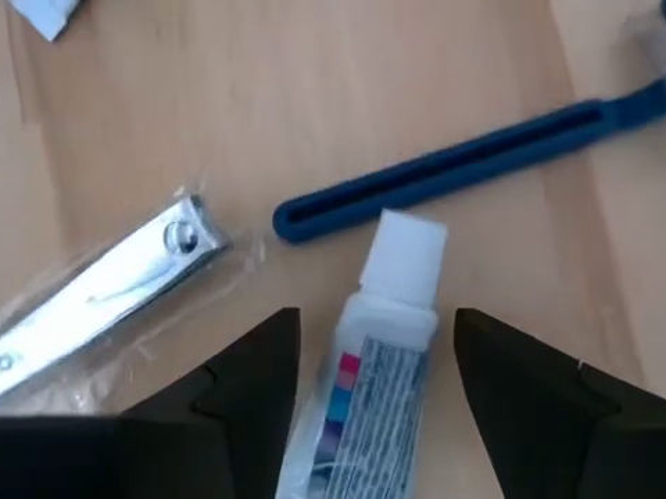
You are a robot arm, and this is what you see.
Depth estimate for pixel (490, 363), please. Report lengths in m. 0.085
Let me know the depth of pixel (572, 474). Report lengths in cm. 6.1
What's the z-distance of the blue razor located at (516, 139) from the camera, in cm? 10.9
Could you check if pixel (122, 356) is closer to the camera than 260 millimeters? Yes.
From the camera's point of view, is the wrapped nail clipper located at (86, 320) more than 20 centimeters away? No.
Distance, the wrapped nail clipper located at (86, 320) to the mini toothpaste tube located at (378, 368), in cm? 6.8
